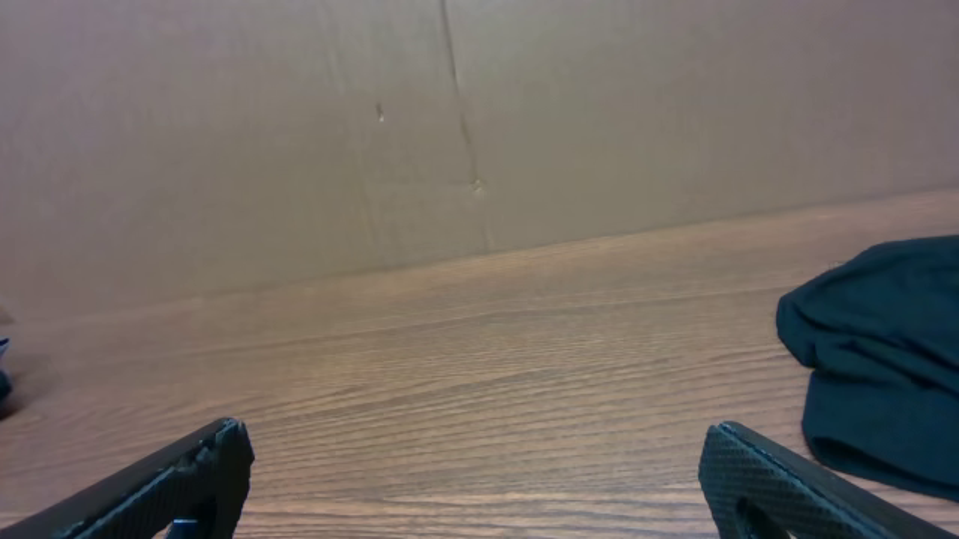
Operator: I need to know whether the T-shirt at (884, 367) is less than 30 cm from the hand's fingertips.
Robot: No.
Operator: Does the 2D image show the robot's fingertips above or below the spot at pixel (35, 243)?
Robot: Below.
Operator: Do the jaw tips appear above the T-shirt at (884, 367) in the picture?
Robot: No.
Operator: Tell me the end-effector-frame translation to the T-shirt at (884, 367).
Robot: 27.3 cm to the right, 12.3 cm down and 19.5 cm forward.
